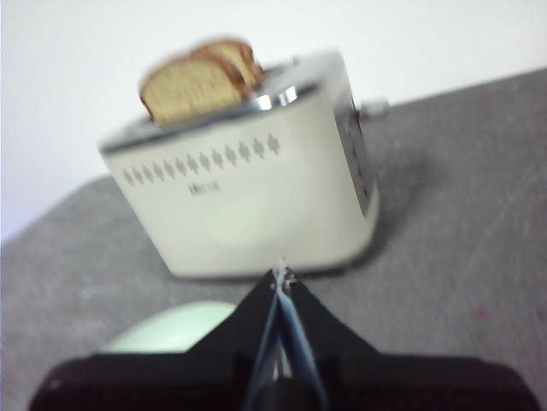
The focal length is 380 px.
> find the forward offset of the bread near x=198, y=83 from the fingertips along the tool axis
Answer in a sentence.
Along the gripper's pointing direction, the bread near x=198, y=83 lies ahead of the fingertips by 9.2in.
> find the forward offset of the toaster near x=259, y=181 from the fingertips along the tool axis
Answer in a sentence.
Along the gripper's pointing direction, the toaster near x=259, y=181 lies ahead of the fingertips by 7.9in.
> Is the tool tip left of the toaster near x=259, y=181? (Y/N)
N
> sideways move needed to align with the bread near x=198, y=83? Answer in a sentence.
I need to move sideways to line up with the bread near x=198, y=83, and the move is 2.8in to the left.
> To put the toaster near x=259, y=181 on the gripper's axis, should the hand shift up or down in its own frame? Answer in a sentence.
In the gripper's frame, pointing straight at the toaster near x=259, y=181 requires the gripper to move down.
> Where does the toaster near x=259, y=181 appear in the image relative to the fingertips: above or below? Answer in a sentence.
The toaster near x=259, y=181 appears above the fingertips in the image.
